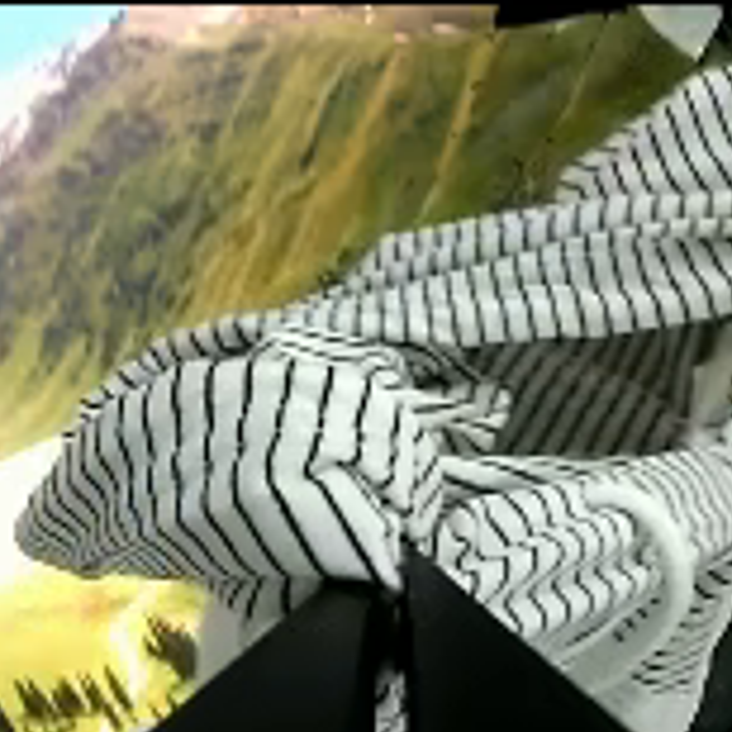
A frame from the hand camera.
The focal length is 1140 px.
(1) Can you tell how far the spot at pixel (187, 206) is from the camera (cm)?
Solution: 78.2 cm
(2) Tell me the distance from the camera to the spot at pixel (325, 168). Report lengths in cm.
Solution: 83.4 cm
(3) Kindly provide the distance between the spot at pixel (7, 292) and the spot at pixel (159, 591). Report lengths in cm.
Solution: 21.5 cm
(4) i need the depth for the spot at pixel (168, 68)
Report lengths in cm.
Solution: 83.0 cm
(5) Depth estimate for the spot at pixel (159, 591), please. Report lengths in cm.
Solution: 64.6 cm
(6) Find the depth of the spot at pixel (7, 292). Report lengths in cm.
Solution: 71.3 cm
